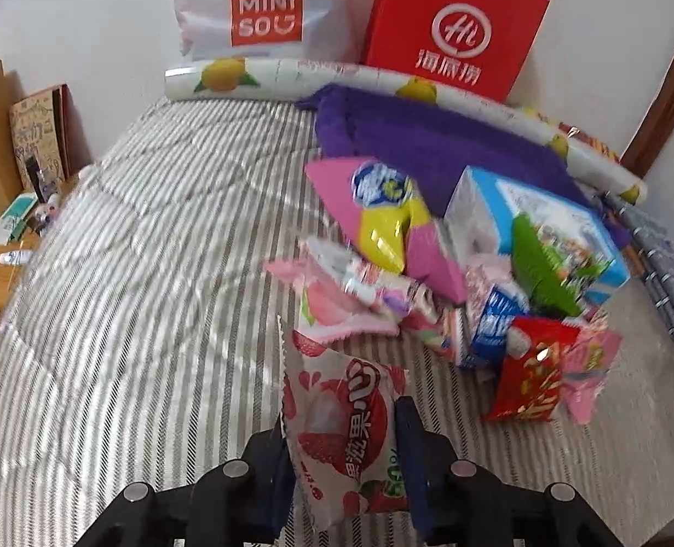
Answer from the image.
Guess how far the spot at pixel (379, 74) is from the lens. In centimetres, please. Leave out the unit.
37.5
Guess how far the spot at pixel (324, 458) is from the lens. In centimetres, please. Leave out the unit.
8.9
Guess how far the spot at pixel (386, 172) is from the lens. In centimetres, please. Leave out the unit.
19.9
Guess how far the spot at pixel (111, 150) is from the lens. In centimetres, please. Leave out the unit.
29.2
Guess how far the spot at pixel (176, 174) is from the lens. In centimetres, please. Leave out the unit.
27.2
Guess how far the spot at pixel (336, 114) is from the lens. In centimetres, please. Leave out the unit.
31.3
